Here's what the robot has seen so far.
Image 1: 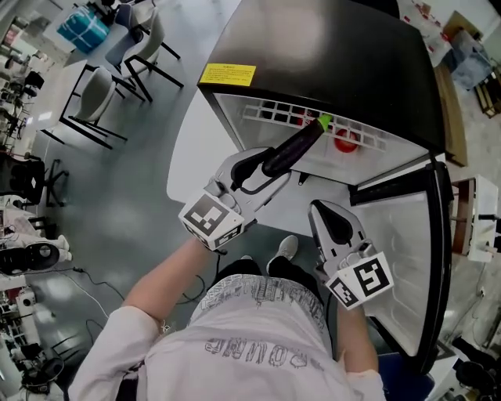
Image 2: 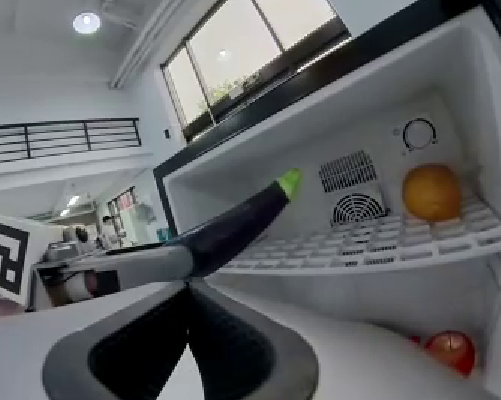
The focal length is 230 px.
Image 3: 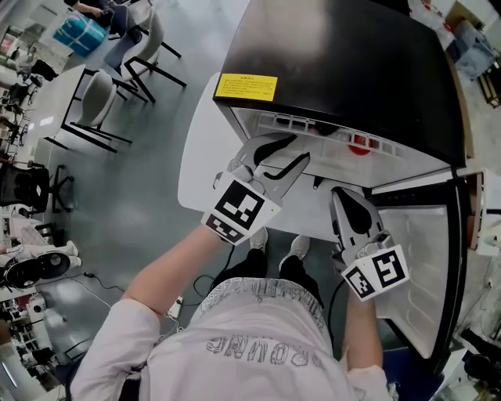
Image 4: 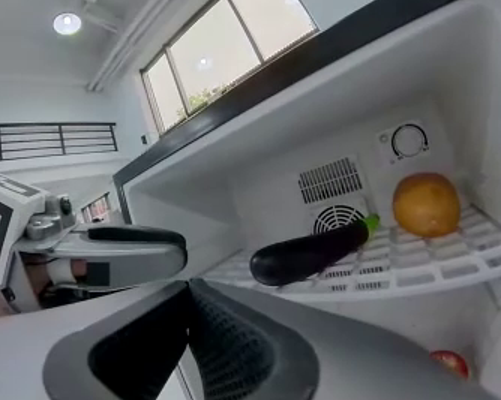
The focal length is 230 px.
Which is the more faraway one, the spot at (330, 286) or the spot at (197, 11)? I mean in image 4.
the spot at (197, 11)

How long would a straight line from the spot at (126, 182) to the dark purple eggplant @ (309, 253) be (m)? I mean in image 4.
0.224 m

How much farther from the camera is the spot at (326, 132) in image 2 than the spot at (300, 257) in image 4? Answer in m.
0.127 m

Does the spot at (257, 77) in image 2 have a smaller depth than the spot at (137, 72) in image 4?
yes

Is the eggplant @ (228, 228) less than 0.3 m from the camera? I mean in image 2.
yes

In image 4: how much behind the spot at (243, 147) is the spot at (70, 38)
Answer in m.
2.744 m

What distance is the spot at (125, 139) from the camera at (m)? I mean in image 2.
4.388 m

